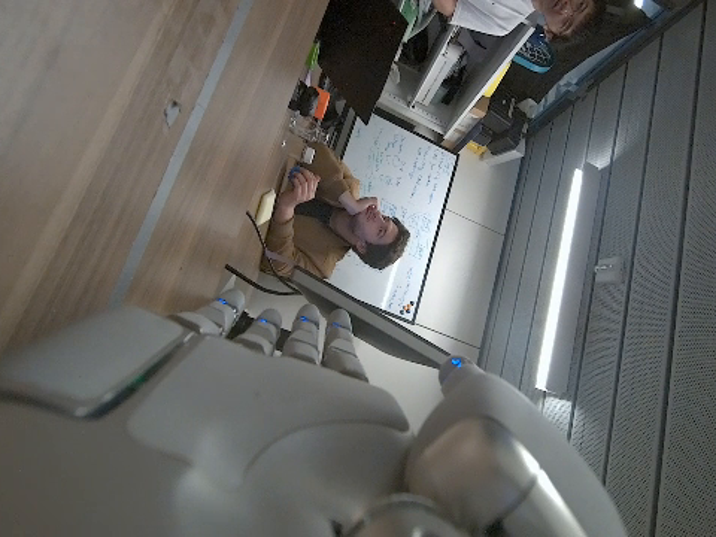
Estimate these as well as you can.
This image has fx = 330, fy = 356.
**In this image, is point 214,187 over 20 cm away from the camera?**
yes

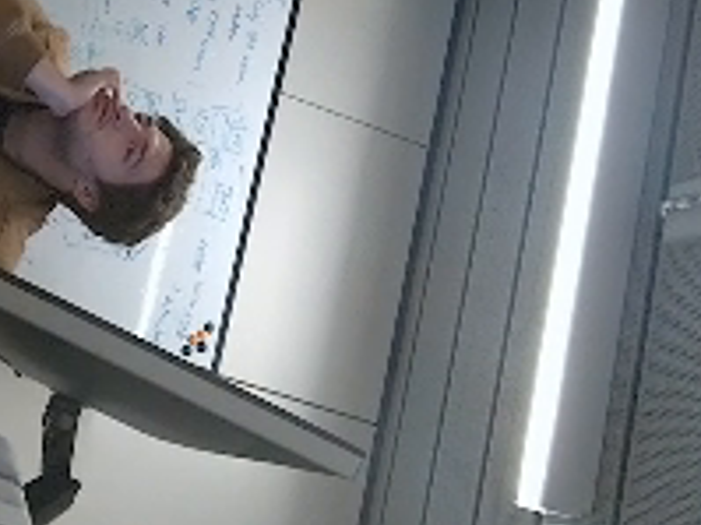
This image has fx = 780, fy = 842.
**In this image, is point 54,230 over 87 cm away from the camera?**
yes

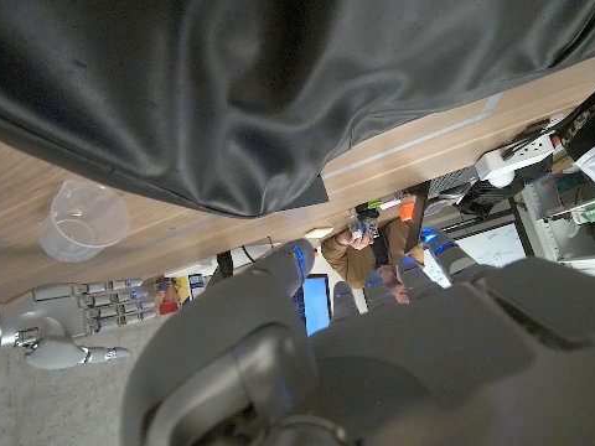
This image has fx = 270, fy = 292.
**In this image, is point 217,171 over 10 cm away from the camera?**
yes

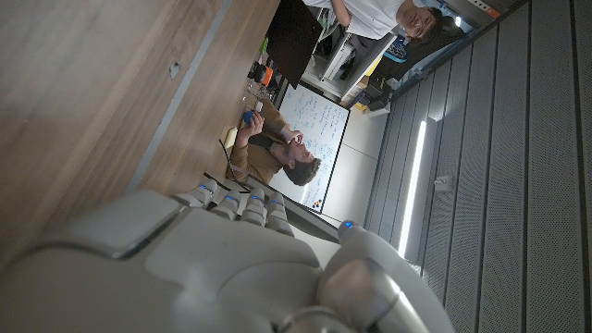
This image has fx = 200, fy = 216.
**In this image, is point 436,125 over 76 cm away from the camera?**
yes

